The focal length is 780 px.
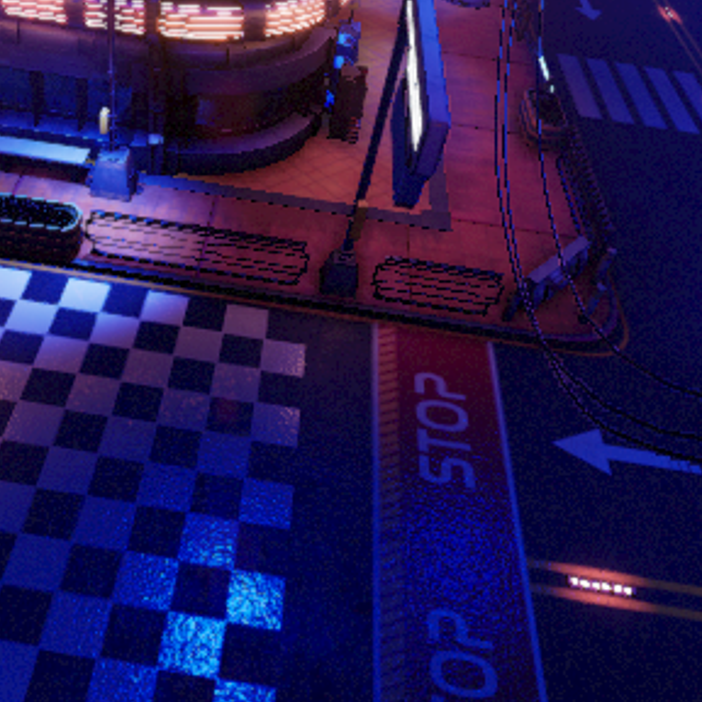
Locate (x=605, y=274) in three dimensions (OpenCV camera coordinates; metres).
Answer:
(6.11, -1.95, 20.64)

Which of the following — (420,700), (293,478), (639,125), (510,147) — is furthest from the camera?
(639,125)

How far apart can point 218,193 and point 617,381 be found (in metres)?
10.4

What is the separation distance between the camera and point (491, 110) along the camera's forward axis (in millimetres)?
25620

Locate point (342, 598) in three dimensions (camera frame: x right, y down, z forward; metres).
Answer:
(-0.25, 4.08, 13.21)

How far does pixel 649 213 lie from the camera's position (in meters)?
23.4

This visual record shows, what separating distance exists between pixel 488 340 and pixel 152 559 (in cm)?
921

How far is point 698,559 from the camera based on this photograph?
50.6 ft

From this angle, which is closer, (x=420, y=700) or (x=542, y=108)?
(x=420, y=700)

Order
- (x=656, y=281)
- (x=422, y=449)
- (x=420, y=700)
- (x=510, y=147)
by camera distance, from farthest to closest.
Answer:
(x=510, y=147) > (x=656, y=281) > (x=422, y=449) > (x=420, y=700)

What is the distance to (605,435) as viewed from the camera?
1708 centimetres

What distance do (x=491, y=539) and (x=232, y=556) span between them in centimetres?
469

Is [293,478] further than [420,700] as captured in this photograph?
Yes

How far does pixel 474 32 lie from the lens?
2967cm

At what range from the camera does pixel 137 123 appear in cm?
1950

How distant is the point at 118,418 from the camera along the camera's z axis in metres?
14.6

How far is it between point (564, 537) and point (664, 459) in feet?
10.7

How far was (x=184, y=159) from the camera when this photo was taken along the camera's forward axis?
19856mm

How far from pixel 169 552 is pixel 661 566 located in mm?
8762

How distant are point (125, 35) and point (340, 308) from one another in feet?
26.9

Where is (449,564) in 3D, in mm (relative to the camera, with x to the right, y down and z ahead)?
(1581, 3679, 14138)

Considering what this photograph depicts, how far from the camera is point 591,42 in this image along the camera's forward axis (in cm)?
3127
